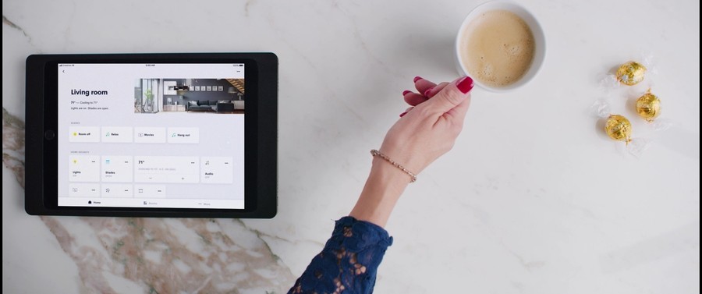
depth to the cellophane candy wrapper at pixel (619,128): 52 centimeters
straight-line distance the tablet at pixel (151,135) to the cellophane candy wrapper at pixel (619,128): 51 centimeters
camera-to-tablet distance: 53 centimeters
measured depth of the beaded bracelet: 46 centimeters
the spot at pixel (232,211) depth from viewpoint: 54 centimeters
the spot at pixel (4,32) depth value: 57 centimeters
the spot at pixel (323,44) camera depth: 55 centimeters
